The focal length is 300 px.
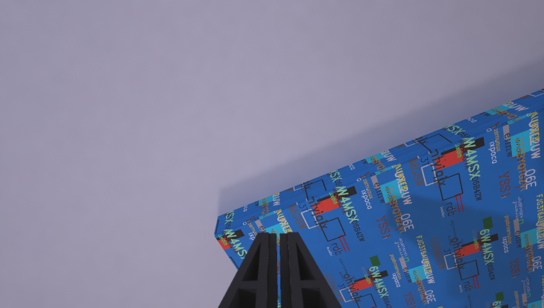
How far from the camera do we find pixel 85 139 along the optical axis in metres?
0.166

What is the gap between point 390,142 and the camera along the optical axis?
17.2cm

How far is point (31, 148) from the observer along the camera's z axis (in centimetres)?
16.8

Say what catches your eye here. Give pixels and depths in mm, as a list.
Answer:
- book (422, 217): 173 mm

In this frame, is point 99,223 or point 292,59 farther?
point 99,223

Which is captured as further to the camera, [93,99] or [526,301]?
[526,301]

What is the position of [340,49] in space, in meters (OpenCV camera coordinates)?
(0.035, -0.053, 0.149)

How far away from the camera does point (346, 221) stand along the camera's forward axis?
0.568ft

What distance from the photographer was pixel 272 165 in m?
0.176

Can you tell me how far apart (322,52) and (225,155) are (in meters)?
0.077

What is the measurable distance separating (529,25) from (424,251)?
5.25 inches

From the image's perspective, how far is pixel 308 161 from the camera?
0.577 ft

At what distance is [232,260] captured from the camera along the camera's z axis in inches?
7.23

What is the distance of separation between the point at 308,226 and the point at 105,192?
124mm

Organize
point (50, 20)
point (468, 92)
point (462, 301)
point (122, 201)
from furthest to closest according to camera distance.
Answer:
point (462, 301) → point (122, 201) → point (468, 92) → point (50, 20)

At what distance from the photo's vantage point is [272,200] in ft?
0.590

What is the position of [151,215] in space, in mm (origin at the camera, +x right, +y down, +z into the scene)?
(-77, 39, 189)

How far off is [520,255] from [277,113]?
178 millimetres
